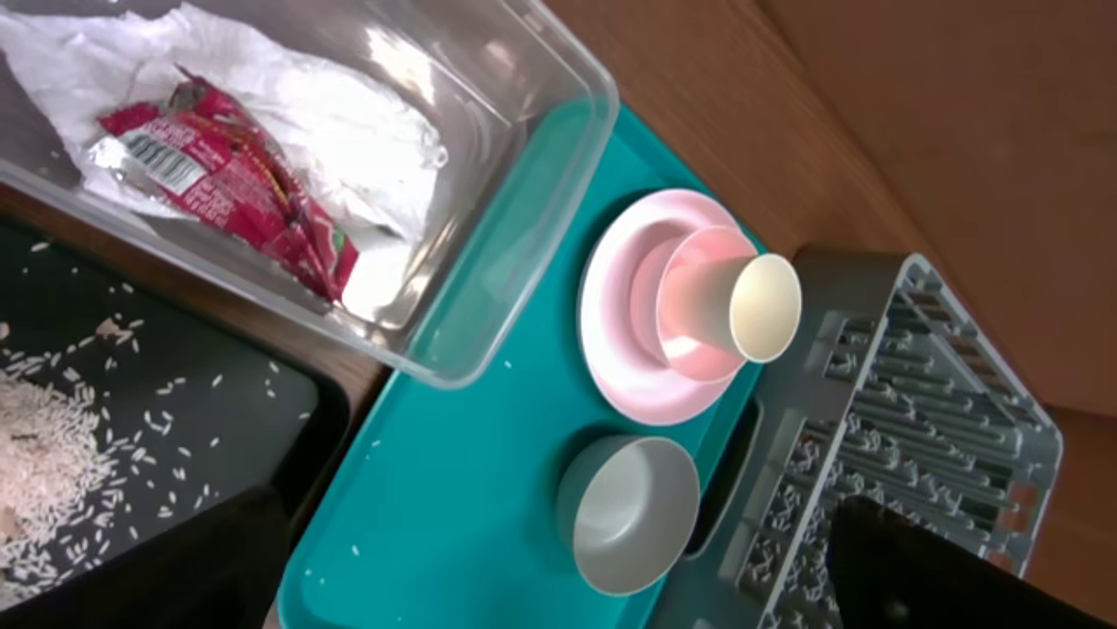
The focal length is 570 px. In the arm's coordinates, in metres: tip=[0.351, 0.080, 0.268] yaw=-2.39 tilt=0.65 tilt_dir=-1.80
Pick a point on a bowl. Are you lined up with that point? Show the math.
Bowl: at (630, 495)
Where the gripper would land if lowered vertically: (303, 328)
Error right in the picture ≈ 0.244 m
Error up in the picture ≈ -0.156 m
Picture right, in the arm's axes = (cos(yaw), sin(yaw)) = (cos(-2.39), sin(-2.39)) = (-0.731, -0.683)
Picture up, in the arm's axes = (-sin(yaw), cos(yaw)) = (0.683, -0.731)
Move = error right × picture right + error up × picture up = 0.244 × (-0.731, -0.683) + (-0.156) × (0.683, -0.731) = (-0.285, -0.053) m
New position = tip + move = (0.351, 0.080) + (-0.285, -0.053) = (0.066, 0.027) m
Distance to move = √((-0.285)² + (-0.053)²) = 0.290 m
Lined up (within 0.02 m)? 0.290 ≥ 0.02, so no
